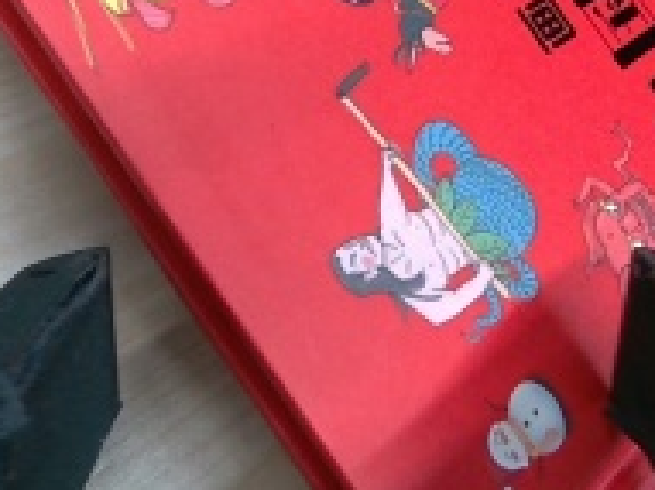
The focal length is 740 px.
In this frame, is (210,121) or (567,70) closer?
(210,121)

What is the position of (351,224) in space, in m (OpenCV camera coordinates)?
(0.003, -0.002, 0.089)

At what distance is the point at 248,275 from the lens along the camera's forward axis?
0.269 ft

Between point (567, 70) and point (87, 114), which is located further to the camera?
point (567, 70)

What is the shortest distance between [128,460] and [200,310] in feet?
0.114

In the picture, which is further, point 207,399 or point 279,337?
point 207,399

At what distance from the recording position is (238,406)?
0.115 meters

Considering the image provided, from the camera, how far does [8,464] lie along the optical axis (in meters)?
0.061

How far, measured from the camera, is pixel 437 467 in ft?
0.273

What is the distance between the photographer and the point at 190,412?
0.111m

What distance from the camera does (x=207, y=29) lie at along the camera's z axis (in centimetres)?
9.0

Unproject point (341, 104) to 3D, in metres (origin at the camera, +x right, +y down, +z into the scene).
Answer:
(0.002, -0.018, 0.094)

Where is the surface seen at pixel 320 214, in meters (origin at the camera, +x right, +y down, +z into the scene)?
(-0.001, -0.004, 0.088)

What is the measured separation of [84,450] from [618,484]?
0.212 ft

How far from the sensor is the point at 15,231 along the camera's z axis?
11.0cm

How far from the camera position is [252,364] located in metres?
0.083

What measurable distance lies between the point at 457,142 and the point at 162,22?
0.040 m

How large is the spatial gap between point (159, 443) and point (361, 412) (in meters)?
0.041

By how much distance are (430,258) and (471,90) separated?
0.088 ft

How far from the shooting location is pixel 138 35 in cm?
8.7
